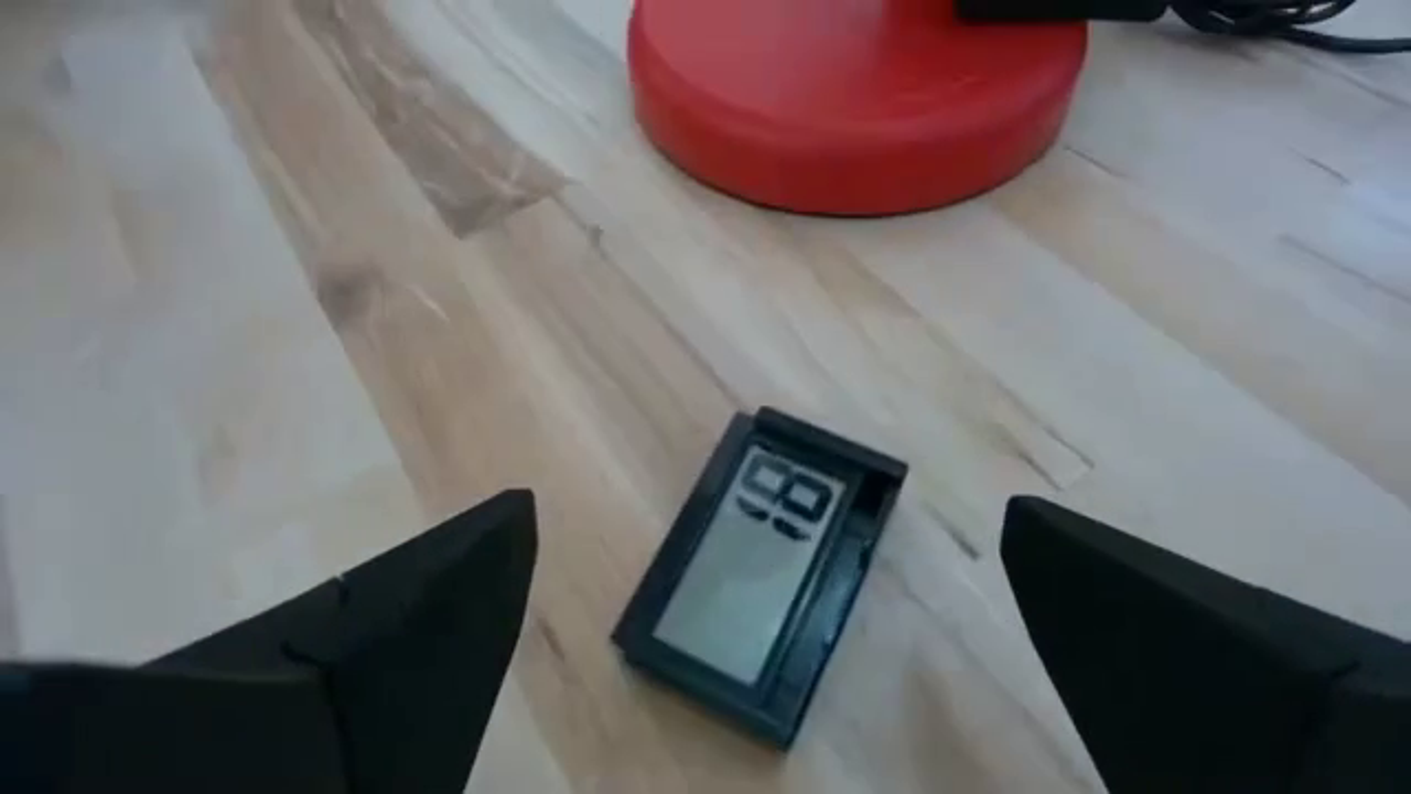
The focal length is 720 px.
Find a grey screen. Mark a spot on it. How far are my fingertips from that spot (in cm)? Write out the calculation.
Where the fingertips would meet: pixel (776, 523), depth: about 10.9 cm
Grey screen: pixel (766, 576), depth: about 14.2 cm
Forward = object depth - fingertip depth = 14.2 - 10.9 = 3.3 cm
Right of the fingertips: about 0.1 cm
Down from the fingertips: about 1.6 cm
Distance = sqrt(forward^2 + right^2 + down^2) = sqrt(3.3^2 + 0.1^2 + 1.6^2) = 3.7 cm
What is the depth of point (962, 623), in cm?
14.6
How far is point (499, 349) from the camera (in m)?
0.194
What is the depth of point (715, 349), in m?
0.188
